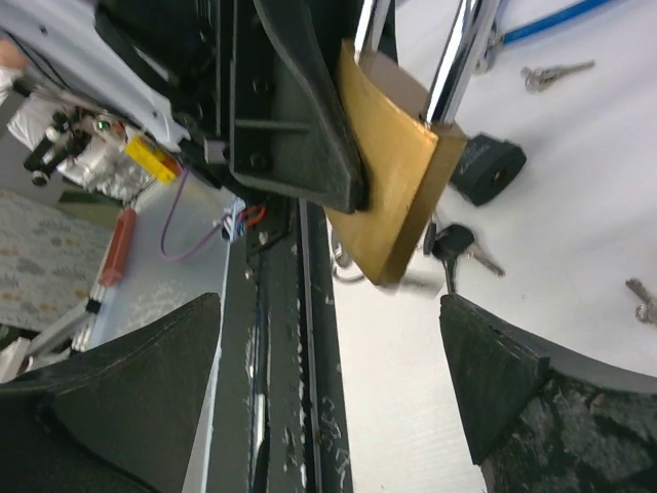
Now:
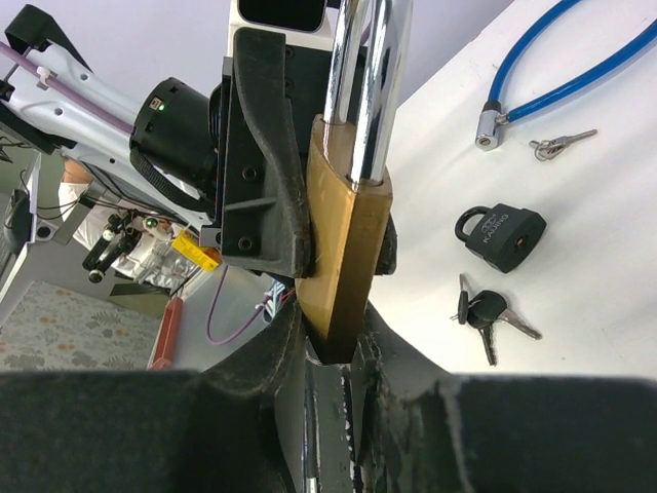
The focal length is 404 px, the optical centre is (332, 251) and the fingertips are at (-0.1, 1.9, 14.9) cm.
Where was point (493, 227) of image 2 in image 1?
[471, 157]
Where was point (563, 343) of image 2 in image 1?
[524, 282]
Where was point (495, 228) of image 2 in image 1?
[473, 159]
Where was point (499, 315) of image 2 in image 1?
[465, 249]
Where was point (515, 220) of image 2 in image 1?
[496, 152]
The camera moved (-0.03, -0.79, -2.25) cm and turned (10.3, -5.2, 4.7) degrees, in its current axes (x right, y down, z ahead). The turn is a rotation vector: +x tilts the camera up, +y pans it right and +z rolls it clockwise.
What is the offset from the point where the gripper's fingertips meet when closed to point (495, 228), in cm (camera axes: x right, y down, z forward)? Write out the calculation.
In image 1: (473, 159)
Lens distortion: small
Without the rotation = (473, 159) rotated by (-10.3, 5.2, -4.7) degrees = (506, 218)
Parallax in x = 506 - 495 = 11 px
Pixels from centre = 506 - 332 = 174 px
Depth = (focal length · move right - pixels from centre · move ahead) / parallax = (404 · (-0.03) - 174 · (-2.25)) / 11 = (-12.12 - (-391.5)) / 11 = 379.38 / 11 = 34.5 cm
Right of the camera = (x - centre x) · depth / focal length = (495 - 332) · 34.5 / 404 = 13.9 cm
Down from the camera = (y - centre y) · depth / focal length = (228 - 251) · 34.5 / 404 = -2.0 cm
Offset = (right, down, depth) - fingertips = (13.9, -2.0, 34.5) - (-0.1, 1.9, 14.9) = (14.0, -3.9, 19.6) cm
If I closed now, would that point be between the fingertips? no
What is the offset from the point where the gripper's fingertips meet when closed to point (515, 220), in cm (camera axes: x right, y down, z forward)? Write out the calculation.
In image 1: (496, 152)
Lens distortion: small, but the parallax is too slight for a reliable depth
Depth by eye ≈ 34.0 cm
Right of the camera ≈ 15.6 cm
Down from the camera ≈ -2.6 cm
Offset = (right, down, depth) - fingertips = (15.6, -2.6, 34.0) - (-0.1, 1.9, 14.9) = (15.7, -4.5, 19.1) cm
If I closed now, would that point be between the fingertips? no
